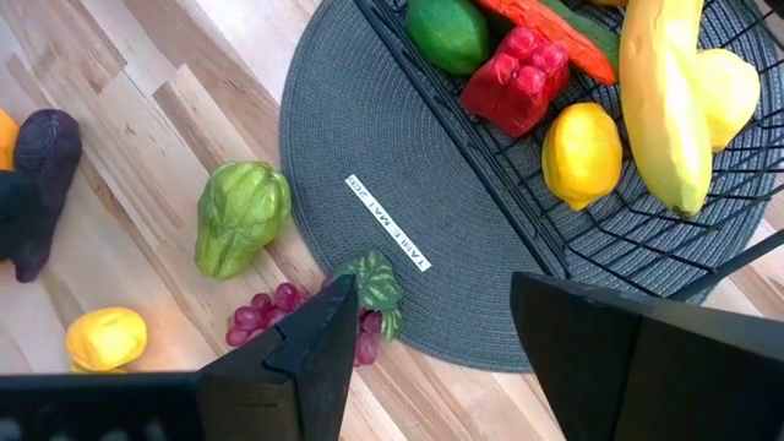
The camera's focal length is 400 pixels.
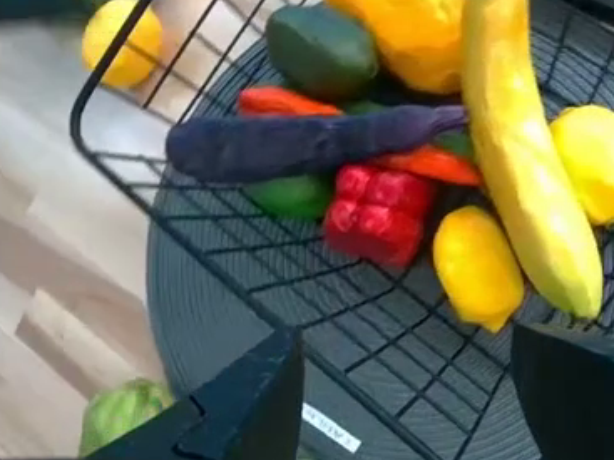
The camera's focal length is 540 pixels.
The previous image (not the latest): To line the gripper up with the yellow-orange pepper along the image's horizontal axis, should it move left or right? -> left
